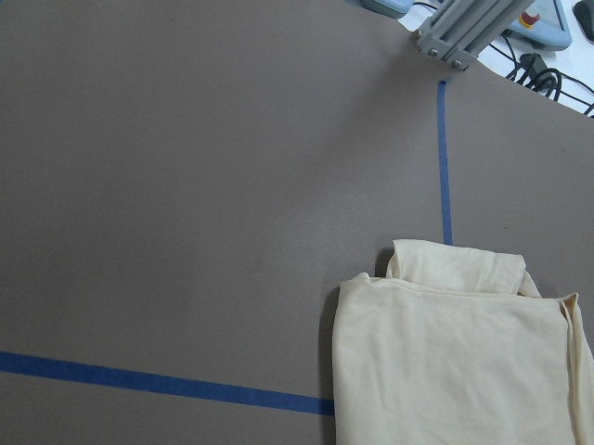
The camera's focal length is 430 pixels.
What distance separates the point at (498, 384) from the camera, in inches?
Roughly 13.7 in from the viewpoint.
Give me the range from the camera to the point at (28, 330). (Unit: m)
Roughly 0.239 m from the viewpoint.
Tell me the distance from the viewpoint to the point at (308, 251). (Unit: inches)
Somewhere near 12.9 in.
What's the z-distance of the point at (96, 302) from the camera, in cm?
The camera is 25.7 cm from the point at (96, 302).
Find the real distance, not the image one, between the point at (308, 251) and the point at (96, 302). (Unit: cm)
Around 14.9 cm.
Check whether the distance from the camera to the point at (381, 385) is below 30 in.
yes
